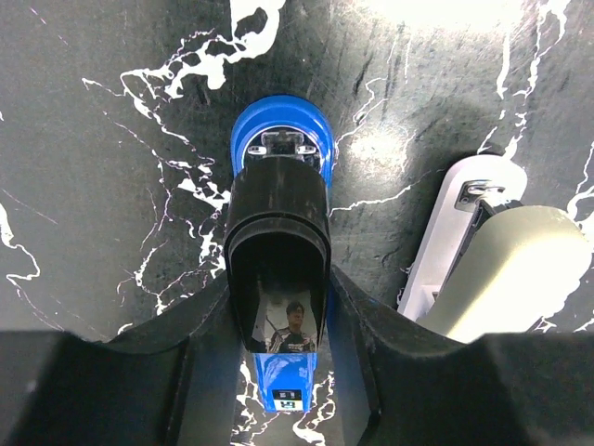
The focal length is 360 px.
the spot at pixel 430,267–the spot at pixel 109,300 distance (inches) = 6.3
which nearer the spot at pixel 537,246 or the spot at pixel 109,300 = spot at pixel 537,246
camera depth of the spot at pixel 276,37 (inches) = 4.5
